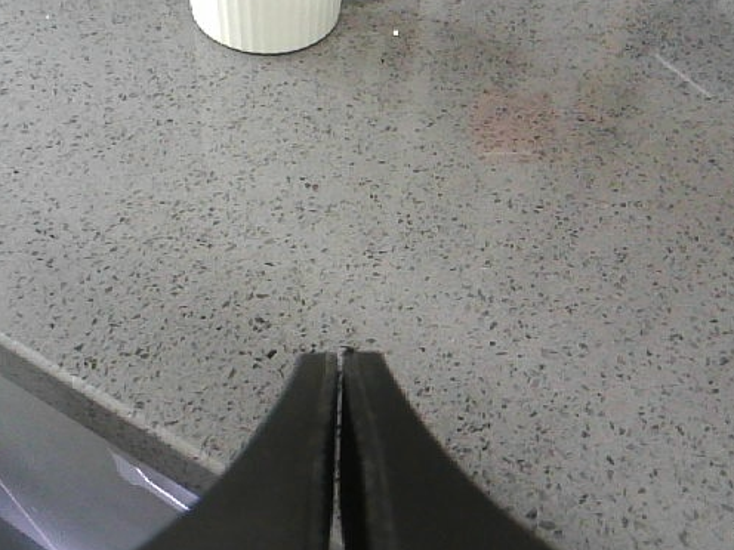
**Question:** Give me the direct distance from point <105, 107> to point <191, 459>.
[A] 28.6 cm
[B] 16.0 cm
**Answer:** B

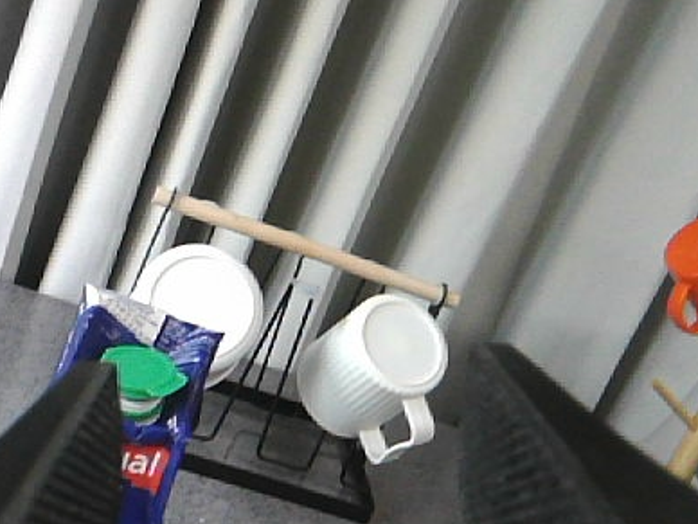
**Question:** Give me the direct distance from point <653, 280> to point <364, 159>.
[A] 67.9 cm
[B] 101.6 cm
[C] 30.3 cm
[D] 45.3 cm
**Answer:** C

